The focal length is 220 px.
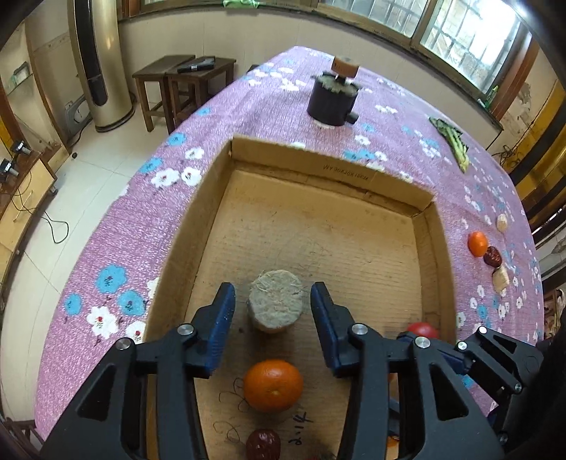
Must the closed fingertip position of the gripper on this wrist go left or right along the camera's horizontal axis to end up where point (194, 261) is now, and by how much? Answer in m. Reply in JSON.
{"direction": "left", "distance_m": 0.052}

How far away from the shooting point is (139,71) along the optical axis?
866 mm

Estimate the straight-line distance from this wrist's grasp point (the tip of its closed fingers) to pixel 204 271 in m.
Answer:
0.05

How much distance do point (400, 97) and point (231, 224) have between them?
52.9cm

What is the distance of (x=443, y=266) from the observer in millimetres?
147

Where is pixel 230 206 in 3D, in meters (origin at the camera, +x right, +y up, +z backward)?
(-0.034, 0.021, -0.173)

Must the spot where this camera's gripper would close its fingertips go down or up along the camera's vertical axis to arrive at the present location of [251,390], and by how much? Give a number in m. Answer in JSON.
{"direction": "down", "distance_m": 0.050}

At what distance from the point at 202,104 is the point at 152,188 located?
120.1cm

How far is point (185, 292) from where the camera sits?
128 mm

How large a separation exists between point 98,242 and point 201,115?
17.7cm

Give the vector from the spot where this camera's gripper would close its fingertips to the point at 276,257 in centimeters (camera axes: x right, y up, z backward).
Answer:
(0.4, 1.6, -2.7)

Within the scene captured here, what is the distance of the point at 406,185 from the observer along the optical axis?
17.1 centimetres

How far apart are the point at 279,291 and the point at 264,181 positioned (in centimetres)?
10.7

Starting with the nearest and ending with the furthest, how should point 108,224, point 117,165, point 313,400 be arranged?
1. point 313,400
2. point 108,224
3. point 117,165

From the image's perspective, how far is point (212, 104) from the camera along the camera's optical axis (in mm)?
235

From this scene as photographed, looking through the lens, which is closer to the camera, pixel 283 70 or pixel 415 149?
pixel 415 149

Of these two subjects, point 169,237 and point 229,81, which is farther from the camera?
point 229,81

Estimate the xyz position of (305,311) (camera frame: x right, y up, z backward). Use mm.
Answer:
(22, -54, -141)

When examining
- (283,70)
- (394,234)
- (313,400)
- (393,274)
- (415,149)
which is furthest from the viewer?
(283,70)

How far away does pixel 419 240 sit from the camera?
0.18 m

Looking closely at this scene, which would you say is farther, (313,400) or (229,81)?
(229,81)

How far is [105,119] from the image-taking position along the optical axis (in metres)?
1.14

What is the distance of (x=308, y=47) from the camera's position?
858mm

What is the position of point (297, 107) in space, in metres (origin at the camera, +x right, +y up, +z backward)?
(0.035, 0.171, -0.262)

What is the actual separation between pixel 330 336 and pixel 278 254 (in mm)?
87

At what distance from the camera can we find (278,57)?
1.203ft

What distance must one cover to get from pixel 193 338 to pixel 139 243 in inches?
3.89
